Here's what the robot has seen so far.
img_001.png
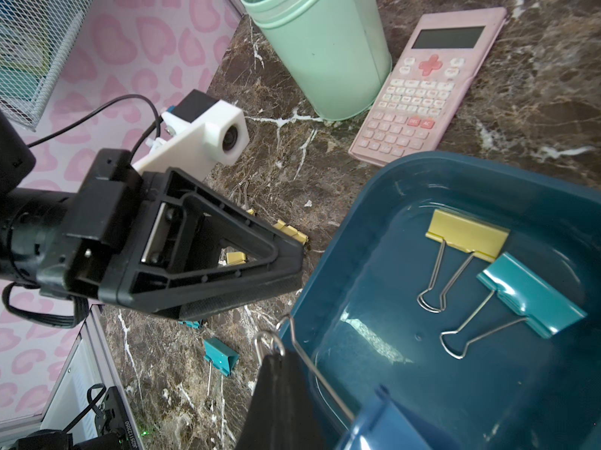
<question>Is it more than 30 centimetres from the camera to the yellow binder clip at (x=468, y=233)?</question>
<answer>No</answer>
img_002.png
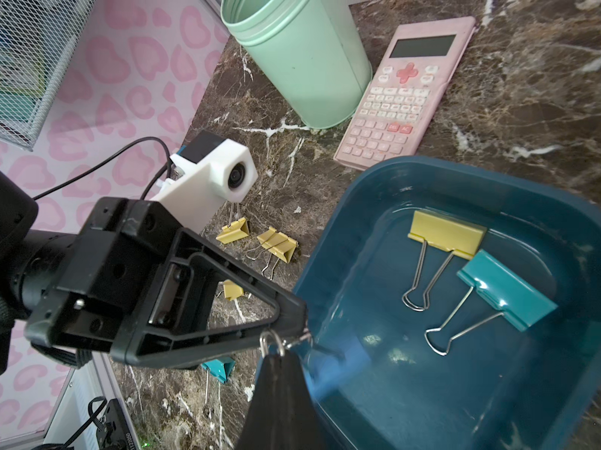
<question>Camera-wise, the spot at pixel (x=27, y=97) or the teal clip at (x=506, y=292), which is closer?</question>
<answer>The teal clip at (x=506, y=292)</answer>
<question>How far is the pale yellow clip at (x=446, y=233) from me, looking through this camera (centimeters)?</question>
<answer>Around 22.8 centimetres</answer>
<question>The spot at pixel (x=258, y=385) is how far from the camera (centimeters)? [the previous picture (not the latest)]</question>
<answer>Around 7.5 centimetres</answer>
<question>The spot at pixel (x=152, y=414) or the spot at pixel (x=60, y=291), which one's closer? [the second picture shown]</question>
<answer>The spot at pixel (x=60, y=291)</answer>
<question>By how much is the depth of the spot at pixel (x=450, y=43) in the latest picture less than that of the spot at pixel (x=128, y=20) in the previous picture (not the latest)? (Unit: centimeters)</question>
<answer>16.6 centimetres</answer>
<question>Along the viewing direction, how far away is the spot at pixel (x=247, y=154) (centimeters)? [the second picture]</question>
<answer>Around 16.6 centimetres</answer>
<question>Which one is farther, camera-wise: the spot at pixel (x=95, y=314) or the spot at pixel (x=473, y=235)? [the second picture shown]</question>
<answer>The spot at pixel (x=473, y=235)</answer>
